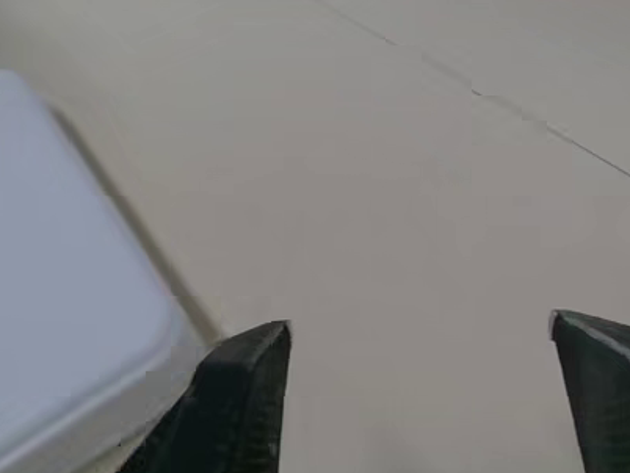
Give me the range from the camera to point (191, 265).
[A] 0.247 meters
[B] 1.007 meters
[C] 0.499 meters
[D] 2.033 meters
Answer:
A
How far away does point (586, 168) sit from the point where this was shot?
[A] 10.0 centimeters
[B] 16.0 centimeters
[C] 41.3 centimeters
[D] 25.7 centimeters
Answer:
D
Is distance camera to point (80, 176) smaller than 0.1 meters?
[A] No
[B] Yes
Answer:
A
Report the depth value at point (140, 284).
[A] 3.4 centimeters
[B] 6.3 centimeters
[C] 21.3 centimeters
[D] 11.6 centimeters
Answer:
C
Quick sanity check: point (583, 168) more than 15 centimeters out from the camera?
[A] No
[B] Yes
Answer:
B
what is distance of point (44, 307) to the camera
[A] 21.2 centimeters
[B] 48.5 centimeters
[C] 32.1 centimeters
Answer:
A
